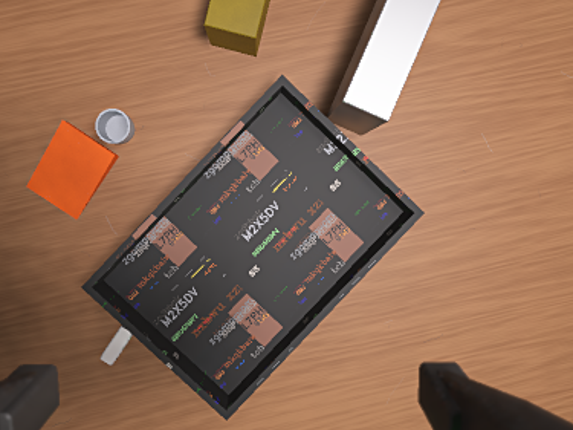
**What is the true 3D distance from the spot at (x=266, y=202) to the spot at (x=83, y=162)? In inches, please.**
7.0

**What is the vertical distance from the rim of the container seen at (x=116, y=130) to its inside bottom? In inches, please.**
0.9

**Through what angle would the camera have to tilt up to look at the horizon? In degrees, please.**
86

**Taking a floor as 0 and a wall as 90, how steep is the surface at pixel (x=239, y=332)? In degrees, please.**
0

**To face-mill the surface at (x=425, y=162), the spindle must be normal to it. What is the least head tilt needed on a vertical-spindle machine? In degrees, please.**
0

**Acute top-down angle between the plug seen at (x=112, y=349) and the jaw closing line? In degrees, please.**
55

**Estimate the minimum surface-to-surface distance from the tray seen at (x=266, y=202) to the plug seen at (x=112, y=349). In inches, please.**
0.2

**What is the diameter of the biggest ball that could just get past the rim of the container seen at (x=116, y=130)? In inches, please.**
1.1

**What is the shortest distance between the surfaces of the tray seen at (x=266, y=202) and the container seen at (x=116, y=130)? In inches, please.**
2.6

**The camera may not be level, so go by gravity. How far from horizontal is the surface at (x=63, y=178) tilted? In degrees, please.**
12

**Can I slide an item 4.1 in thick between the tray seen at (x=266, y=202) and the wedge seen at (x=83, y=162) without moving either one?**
no

